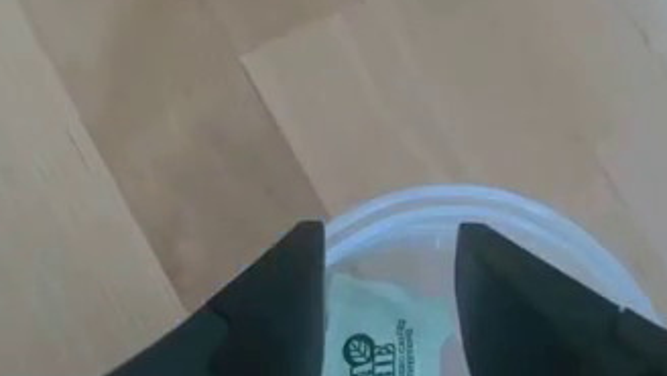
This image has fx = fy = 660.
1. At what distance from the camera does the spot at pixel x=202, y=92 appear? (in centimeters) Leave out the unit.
18.3
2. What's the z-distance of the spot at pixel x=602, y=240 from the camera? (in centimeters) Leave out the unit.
20.8
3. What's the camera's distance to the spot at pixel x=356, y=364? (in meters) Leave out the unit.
0.178
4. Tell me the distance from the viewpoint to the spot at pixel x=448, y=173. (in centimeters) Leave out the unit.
19.9
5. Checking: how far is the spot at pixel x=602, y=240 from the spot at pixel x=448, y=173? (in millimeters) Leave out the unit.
55
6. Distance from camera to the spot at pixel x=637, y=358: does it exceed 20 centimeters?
No.
